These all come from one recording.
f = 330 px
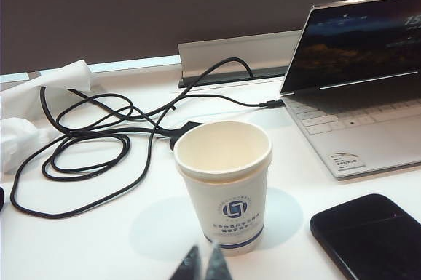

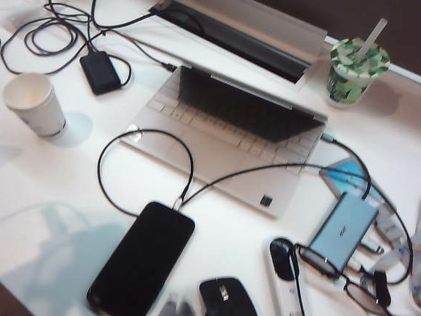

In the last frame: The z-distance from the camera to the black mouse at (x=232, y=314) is 39.0 cm.
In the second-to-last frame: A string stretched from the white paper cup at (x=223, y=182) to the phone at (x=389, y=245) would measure 14.1 cm.
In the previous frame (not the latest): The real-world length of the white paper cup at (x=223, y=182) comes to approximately 9.8 cm.
